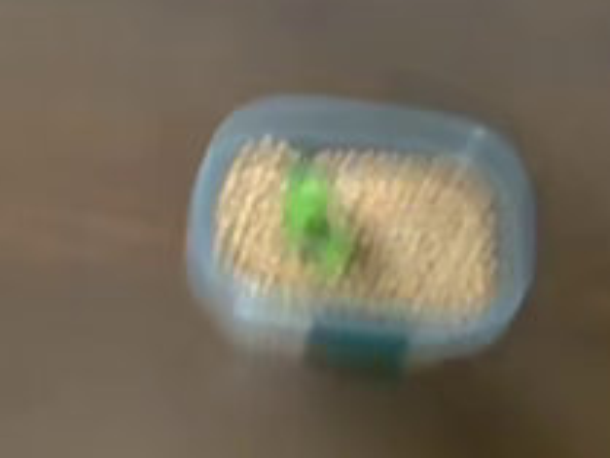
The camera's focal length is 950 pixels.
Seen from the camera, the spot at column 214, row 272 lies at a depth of 43.4 centimetres.
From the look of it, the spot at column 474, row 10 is 62.6 centimetres from the camera.
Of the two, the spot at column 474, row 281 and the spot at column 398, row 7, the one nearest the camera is the spot at column 474, row 281.
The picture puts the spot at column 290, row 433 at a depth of 47.0 centimetres.
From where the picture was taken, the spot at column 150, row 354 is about 48.4 centimetres away.
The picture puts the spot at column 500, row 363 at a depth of 49.8 centimetres.
